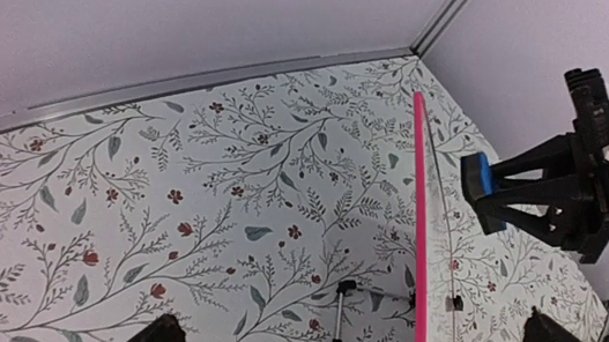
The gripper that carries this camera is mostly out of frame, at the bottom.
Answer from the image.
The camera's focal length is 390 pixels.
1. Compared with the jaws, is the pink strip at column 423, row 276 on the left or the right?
Right
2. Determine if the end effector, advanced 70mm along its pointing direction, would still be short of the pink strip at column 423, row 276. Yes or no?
Yes
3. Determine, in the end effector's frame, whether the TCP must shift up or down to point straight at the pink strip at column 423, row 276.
Down
